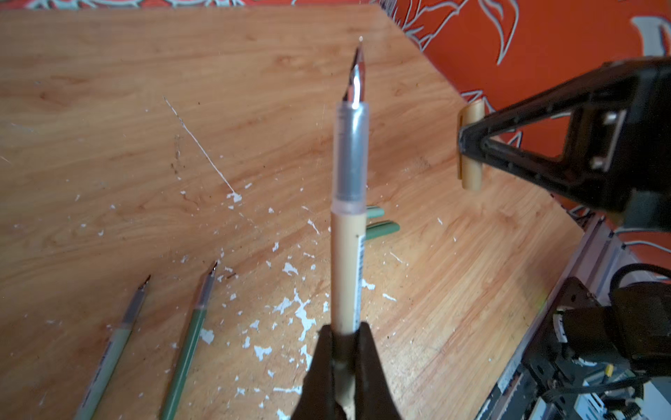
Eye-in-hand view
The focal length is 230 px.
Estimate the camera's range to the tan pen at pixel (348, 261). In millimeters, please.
80 mm.
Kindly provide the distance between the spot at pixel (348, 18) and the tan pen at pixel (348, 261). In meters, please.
0.646 m.
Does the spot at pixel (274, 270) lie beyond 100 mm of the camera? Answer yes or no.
Yes.
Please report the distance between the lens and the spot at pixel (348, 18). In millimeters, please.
564 mm.
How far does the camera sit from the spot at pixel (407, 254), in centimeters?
32.7 cm.
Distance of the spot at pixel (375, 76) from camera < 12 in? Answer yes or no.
No.
